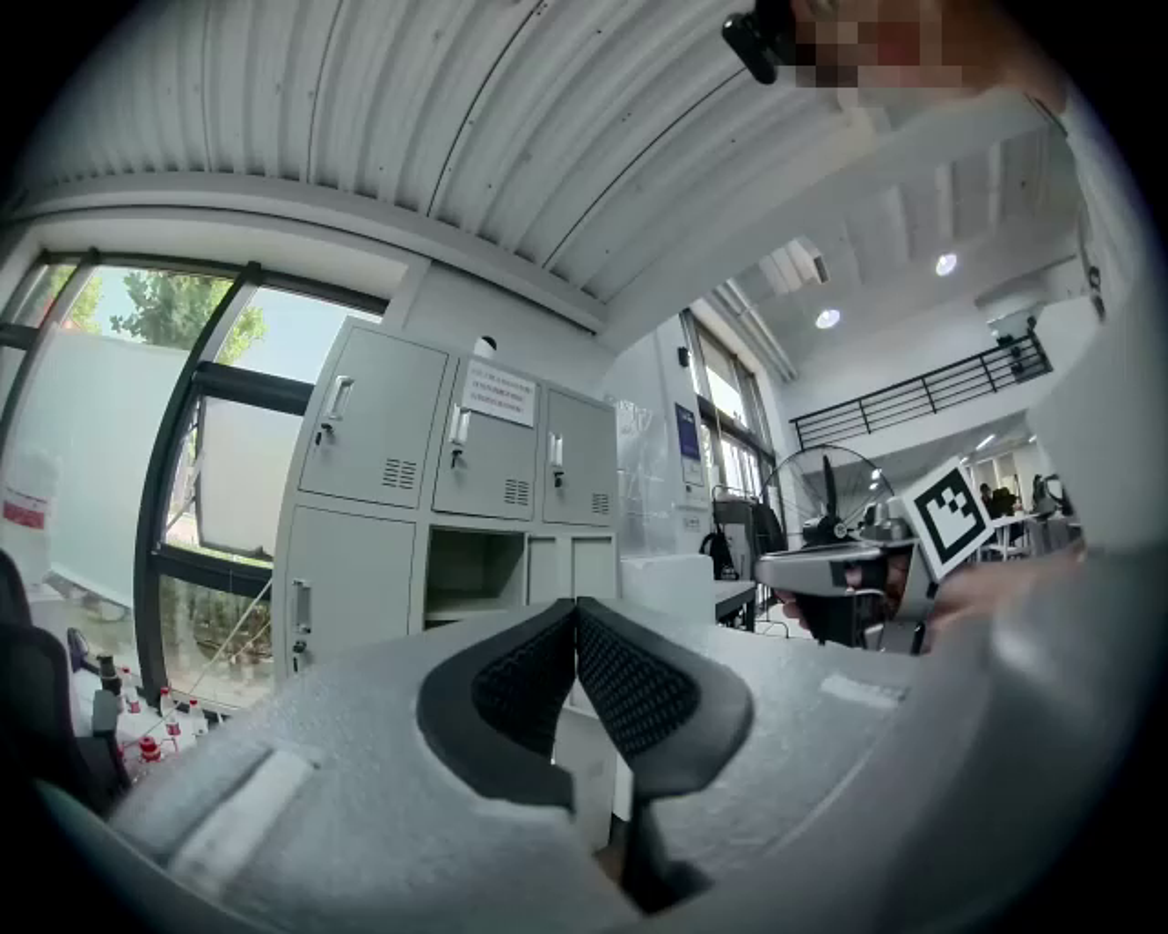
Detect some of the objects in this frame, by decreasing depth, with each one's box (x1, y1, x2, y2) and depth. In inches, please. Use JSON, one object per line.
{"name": "white paper sign", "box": [681, 458, 704, 485], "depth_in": 83.8}
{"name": "black backpack", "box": [699, 524, 739, 580], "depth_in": 81.7}
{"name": "black backpack", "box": [752, 503, 788, 555], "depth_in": 81.6}
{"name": "grey metal locker", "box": [544, 389, 617, 527], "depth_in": 34.1}
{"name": "white paper sign", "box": [462, 359, 537, 427], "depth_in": 28.6}
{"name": "grey metal locker", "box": [433, 359, 537, 520], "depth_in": 26.8}
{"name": "grey metal locker", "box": [299, 330, 449, 507], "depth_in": 20.8}

